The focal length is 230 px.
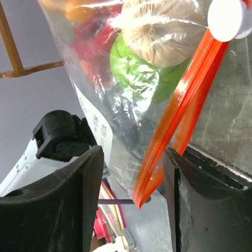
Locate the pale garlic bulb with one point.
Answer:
(159, 26)

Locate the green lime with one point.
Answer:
(137,71)

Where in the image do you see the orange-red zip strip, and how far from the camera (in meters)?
[178,105], 0.117 meters

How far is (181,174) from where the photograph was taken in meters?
0.09

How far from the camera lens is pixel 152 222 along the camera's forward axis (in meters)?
0.46

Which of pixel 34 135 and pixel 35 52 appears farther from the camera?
pixel 35 52

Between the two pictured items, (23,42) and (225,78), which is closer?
(225,78)

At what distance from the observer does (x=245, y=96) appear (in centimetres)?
14.9

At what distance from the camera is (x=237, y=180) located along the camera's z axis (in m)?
0.18

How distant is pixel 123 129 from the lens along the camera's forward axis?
167mm

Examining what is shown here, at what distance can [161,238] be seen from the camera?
0.43 m

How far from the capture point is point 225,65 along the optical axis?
0.16m

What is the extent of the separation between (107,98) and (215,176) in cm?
12.6

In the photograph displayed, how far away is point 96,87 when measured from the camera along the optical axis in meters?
0.17

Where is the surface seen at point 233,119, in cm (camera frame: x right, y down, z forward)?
(8.1, -0.5, 16.7)

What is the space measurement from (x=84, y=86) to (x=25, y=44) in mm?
520

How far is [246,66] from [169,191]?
0.308 ft

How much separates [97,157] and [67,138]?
273 millimetres

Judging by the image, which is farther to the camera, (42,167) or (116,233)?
(116,233)

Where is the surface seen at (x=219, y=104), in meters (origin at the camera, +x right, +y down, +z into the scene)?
(0.075, -0.017, 0.176)
